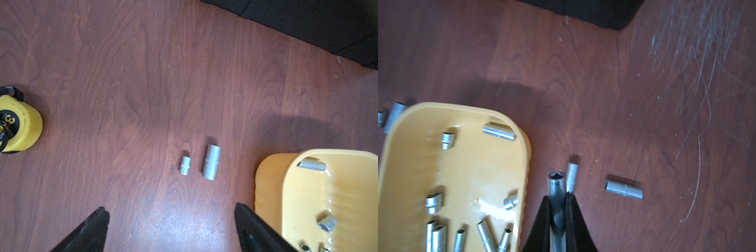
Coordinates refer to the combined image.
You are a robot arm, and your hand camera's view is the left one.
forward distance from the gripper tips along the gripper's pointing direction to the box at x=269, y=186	73 millimeters.
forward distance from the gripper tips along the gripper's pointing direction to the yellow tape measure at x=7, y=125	85 millimeters.
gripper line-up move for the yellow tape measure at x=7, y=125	Left: 190 millimeters, up: 19 millimeters.
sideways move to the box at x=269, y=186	Right: 127 millimeters.
